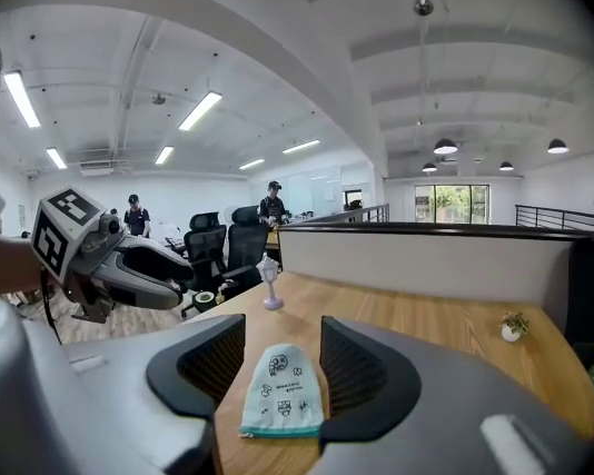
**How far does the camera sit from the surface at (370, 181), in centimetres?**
roughly 455.7 cm

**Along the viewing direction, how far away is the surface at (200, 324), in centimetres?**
roughly 6.9 cm

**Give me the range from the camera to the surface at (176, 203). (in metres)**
roughly 4.653 m

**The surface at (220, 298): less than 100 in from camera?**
yes

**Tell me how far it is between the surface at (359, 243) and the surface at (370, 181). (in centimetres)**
roughly 458.7 cm

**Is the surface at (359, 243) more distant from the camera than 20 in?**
yes

